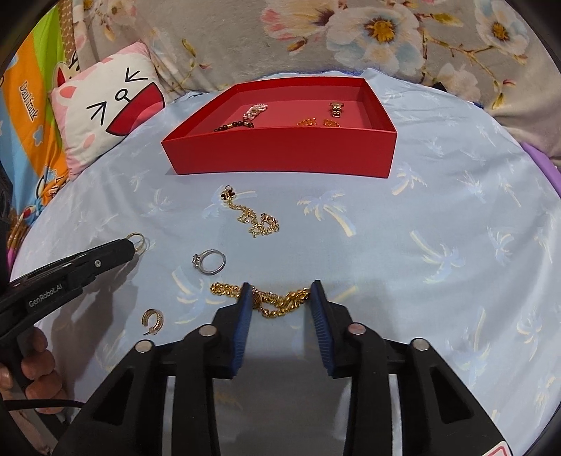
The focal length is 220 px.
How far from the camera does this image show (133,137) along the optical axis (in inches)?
16.12

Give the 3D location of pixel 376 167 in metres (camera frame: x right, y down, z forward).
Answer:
(0.087, -0.063, 0.178)

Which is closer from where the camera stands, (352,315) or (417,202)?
(352,315)

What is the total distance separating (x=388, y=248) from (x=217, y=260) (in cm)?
12.1

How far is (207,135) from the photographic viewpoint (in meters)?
0.18

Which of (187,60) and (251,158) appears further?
(187,60)

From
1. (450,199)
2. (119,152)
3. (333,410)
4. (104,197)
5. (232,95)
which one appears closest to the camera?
(333,410)

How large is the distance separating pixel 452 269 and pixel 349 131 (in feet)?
0.44

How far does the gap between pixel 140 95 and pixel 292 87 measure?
413mm

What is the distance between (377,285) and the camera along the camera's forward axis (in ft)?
0.40

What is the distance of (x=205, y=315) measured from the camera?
0.12m

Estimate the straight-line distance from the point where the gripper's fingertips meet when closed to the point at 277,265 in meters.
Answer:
0.02

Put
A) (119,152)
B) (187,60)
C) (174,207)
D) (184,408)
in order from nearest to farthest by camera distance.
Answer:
1. (184,408)
2. (174,207)
3. (119,152)
4. (187,60)

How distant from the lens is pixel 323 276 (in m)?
0.13

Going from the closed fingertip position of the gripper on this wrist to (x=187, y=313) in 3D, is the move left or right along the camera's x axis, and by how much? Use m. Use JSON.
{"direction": "left", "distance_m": 0.063}

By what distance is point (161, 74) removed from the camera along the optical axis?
0.47 meters

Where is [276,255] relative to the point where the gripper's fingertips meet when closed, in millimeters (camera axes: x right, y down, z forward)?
(-5, -24, 18)

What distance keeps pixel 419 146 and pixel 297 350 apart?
26.5cm

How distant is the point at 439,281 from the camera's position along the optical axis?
115mm

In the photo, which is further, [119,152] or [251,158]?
[119,152]

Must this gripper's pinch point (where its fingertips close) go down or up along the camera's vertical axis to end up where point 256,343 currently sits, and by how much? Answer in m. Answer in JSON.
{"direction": "down", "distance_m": 0.023}

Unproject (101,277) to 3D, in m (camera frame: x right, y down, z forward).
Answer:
(-0.171, 0.040, 0.150)

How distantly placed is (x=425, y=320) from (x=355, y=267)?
0.190 feet

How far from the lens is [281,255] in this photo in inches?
5.76

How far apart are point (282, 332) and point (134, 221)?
190mm

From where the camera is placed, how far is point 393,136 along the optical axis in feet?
0.49

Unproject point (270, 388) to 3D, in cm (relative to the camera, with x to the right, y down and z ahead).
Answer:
(-0.6, 7.9, 9.3)
